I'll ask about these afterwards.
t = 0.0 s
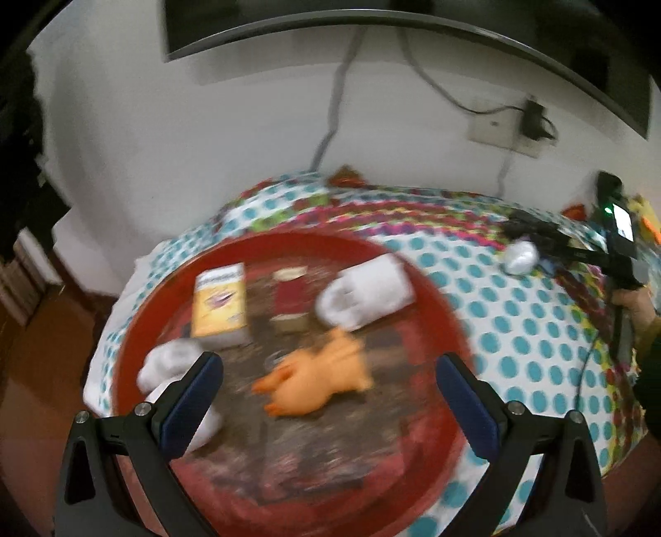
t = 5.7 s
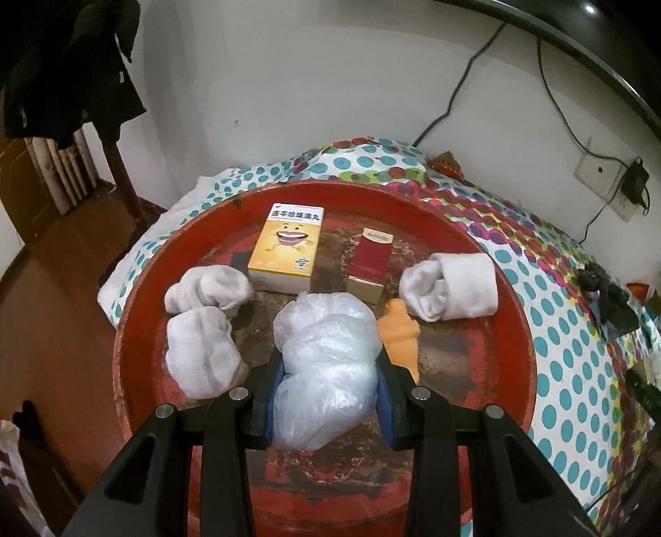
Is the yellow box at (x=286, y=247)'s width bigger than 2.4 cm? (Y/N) Y.
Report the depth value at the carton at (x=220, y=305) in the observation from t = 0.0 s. About 23.0 cm from the camera.
